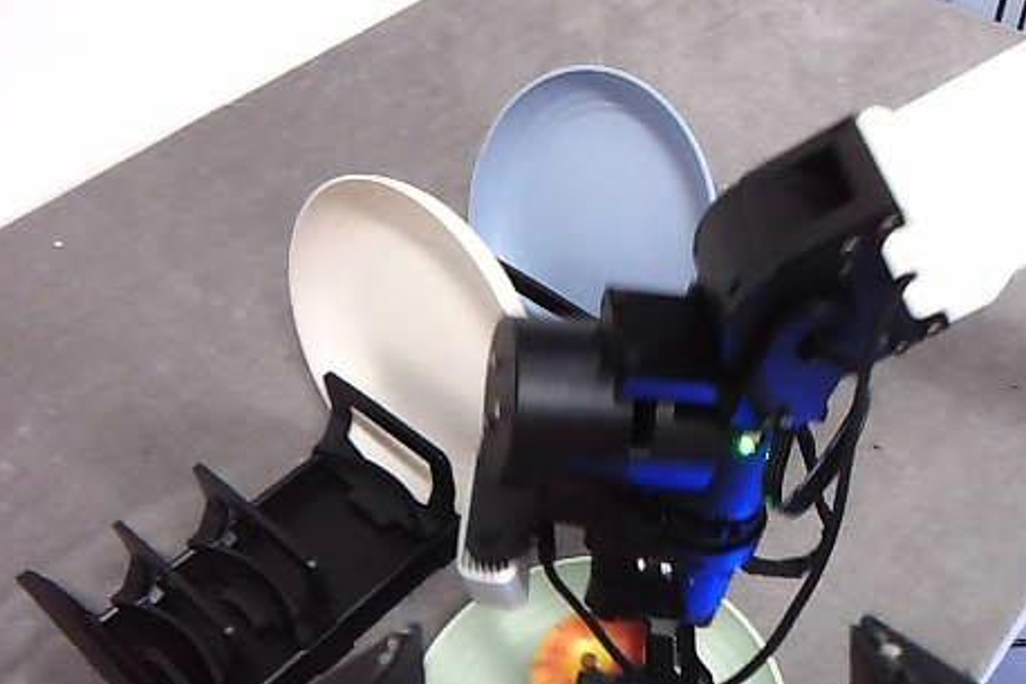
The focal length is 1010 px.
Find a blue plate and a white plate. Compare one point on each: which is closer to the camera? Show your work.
Blue plate: pixel (592, 167), depth ≈ 65.9 cm
White plate: pixel (388, 303), depth ≈ 59.8 cm
Compare the depths: 59.8 < 65.9
Closer: white plate
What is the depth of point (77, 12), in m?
0.777
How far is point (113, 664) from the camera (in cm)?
48.7
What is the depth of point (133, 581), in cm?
56.6
